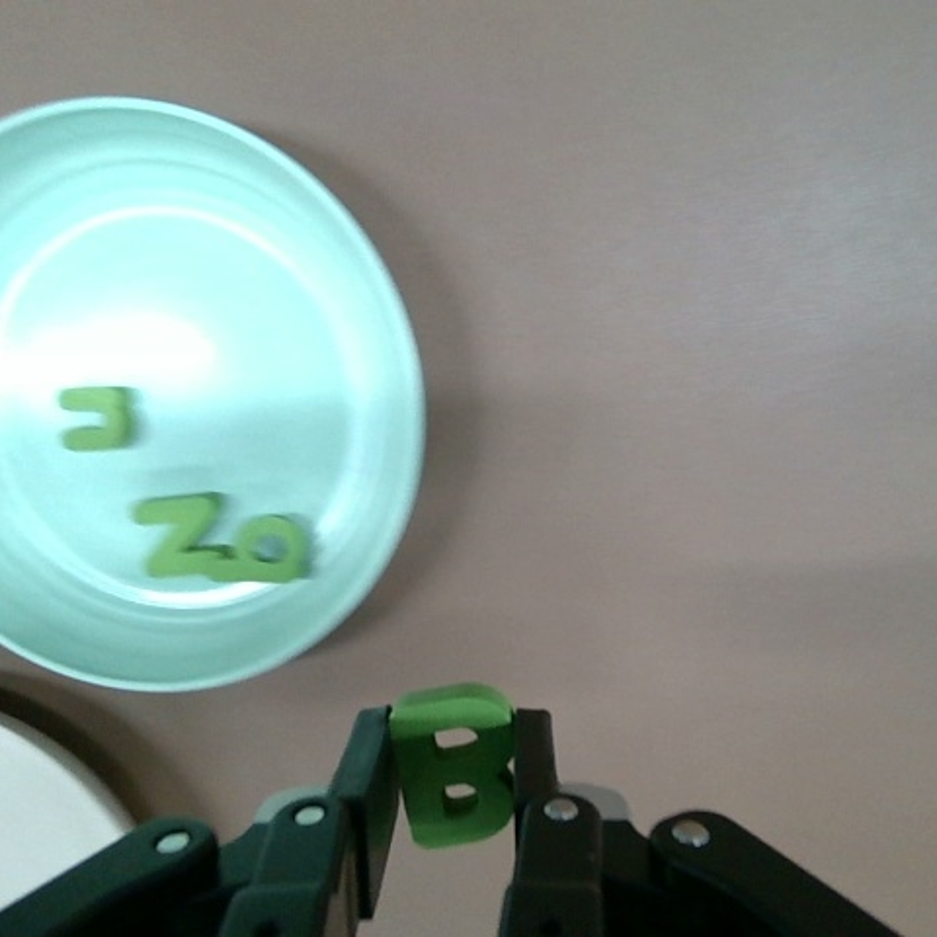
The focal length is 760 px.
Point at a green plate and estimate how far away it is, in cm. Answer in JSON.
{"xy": [151, 408], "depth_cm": 27.3}
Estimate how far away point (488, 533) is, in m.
0.278
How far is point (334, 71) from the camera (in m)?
0.256
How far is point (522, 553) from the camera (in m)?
0.279
